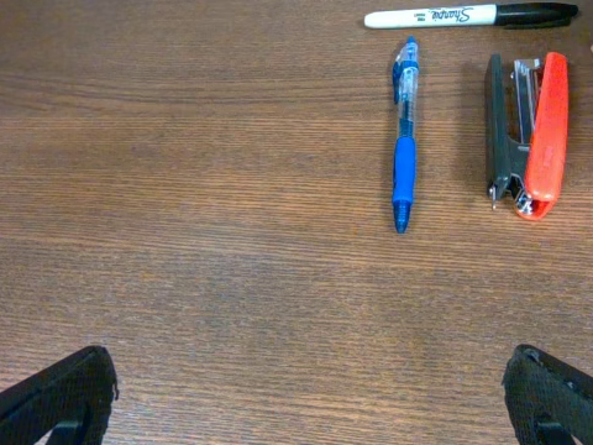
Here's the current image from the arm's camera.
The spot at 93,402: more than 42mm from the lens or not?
Yes
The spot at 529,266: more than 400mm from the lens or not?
No
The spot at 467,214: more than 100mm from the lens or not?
Yes
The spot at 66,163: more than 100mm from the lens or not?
Yes
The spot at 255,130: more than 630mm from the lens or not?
No
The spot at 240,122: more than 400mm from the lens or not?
No
